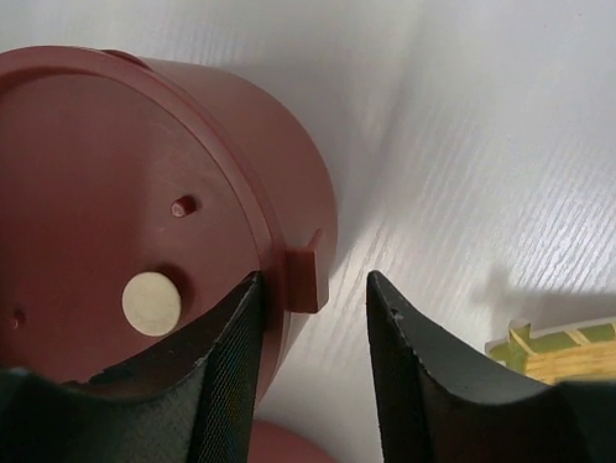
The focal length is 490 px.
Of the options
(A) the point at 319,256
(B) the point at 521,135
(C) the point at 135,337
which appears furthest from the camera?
(B) the point at 521,135

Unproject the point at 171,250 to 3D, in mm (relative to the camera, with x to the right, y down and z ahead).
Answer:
(-43, 6, 156)

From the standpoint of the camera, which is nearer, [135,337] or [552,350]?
[135,337]

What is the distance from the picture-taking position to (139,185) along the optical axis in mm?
153

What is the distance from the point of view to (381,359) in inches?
4.40

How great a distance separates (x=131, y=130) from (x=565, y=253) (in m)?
0.18

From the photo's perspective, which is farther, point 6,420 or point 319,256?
point 319,256

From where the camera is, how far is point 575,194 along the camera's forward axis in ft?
0.66

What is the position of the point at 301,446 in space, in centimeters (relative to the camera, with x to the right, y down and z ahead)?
(-0.4, 11.7, 27.0)

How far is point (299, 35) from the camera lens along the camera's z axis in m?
0.21

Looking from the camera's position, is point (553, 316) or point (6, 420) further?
point (553, 316)

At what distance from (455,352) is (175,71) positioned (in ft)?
0.39

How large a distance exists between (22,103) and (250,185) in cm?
8.2

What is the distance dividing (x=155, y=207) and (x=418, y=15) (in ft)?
0.44

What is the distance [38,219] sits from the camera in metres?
0.17

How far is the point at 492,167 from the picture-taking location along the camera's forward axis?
0.21 m

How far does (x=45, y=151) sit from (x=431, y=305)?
0.566 feet

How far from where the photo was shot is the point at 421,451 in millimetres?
70

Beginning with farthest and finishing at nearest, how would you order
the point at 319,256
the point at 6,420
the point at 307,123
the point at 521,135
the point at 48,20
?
1. the point at 48,20
2. the point at 307,123
3. the point at 521,135
4. the point at 319,256
5. the point at 6,420

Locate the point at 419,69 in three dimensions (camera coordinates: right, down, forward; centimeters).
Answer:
(4.8, -6.9, 20.3)

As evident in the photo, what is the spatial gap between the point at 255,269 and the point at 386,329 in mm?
57

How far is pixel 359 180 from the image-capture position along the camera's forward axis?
224 millimetres

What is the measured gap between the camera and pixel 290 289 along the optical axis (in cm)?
14.3
